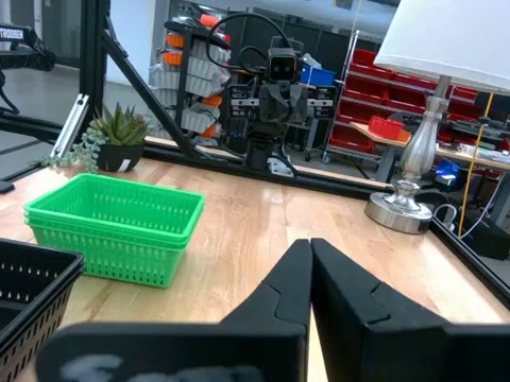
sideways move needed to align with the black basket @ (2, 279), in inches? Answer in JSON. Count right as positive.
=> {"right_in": -8.9}
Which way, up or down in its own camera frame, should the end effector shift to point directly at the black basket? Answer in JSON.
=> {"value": "down"}
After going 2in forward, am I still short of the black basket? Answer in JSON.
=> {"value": true}
